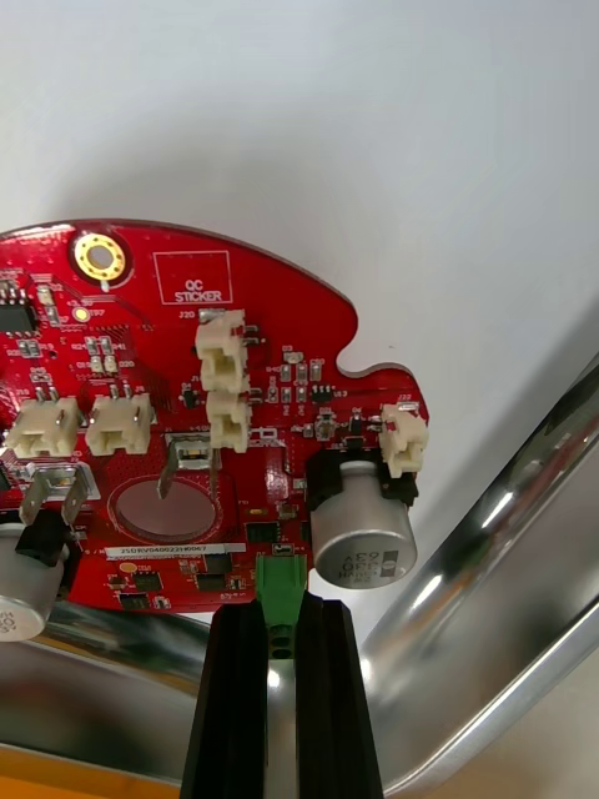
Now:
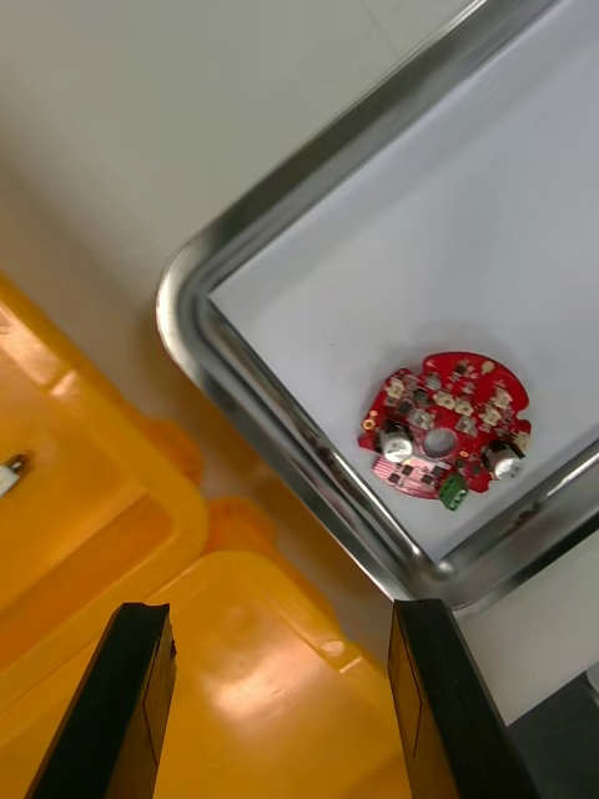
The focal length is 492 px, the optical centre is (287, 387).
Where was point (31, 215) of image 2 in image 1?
out of view
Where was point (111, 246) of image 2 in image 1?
out of view
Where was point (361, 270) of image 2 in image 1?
out of view
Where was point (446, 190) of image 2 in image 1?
out of view
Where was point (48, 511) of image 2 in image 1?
out of view
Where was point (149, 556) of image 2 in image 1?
out of view
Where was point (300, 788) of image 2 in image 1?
out of view
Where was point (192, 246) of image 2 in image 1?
out of view
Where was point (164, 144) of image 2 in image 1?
out of view
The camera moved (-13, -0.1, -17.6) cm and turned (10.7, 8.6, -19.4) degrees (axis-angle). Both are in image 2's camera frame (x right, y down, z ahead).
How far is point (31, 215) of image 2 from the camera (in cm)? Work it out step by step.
Same point in image 1: out of view, so can't triangulate
Depth by eye ≈ 23.1 cm
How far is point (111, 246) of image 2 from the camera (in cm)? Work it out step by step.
Same point in image 1: out of view, so can't triangulate
Depth by eye ≈ 23.8 cm
